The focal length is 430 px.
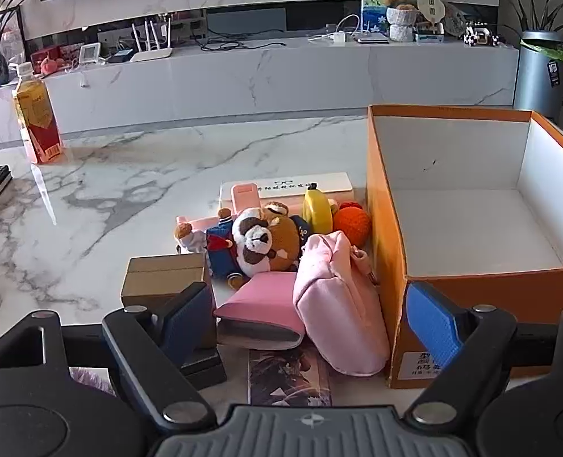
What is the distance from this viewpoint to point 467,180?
509 millimetres

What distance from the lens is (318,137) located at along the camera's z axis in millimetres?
688

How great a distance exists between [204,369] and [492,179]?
16.72 inches

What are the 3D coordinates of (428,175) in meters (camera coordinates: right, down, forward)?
(0.184, -0.065, 0.508)

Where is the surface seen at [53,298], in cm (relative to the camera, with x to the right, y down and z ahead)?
(-24.4, 7.9, 40.3)

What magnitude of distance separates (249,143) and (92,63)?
1668 mm

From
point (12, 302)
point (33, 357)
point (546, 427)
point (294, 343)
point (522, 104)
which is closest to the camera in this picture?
point (546, 427)

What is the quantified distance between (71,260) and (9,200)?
24.3cm

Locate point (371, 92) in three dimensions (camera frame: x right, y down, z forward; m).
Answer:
(0.414, -0.630, 1.868)

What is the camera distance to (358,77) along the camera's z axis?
5.989 feet

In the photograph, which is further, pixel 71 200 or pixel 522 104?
pixel 522 104

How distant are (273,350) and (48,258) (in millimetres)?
316

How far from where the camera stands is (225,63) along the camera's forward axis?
1.781 meters

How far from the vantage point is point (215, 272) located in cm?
40.0

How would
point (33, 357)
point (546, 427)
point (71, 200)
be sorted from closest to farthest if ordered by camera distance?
point (546, 427) → point (33, 357) → point (71, 200)

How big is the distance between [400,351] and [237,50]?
176.3 centimetres

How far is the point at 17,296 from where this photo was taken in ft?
1.331

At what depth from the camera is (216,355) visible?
303mm

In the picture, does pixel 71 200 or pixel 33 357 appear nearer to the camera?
pixel 33 357

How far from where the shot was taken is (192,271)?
0.292 metres

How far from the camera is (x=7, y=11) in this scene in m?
1.709

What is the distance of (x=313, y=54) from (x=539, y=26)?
117.7 centimetres
